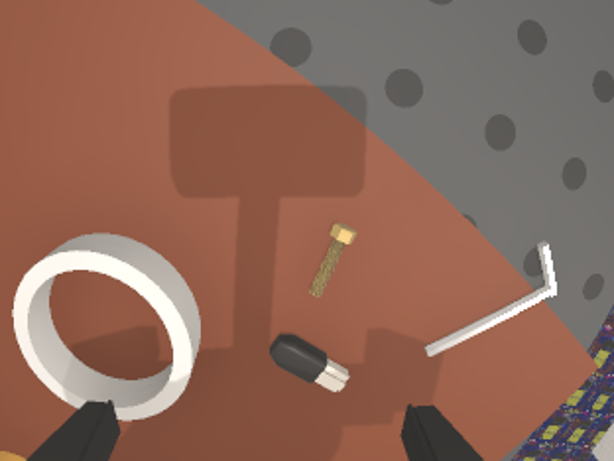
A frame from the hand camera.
In terms of depth, which comes first from the camera: the surface at (4, 60) or the hex key at (506, 310)?
the surface at (4, 60)

Quick check: how far is the surface at (83, 365) from the plug at (307, 361) (meters)?
about 0.125 m

Depth estimate for the bolt at (333, 257), please. Measure in meters.
about 0.183 m

